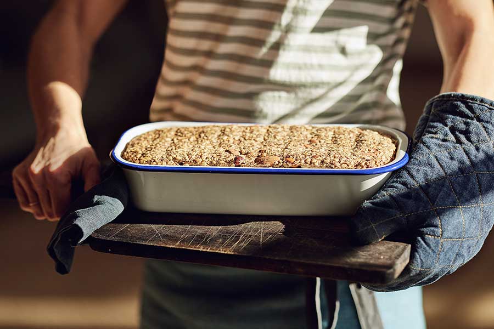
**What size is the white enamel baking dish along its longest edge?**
approx. 11.2 inches

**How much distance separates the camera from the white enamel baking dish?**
approx. 32.8 inches

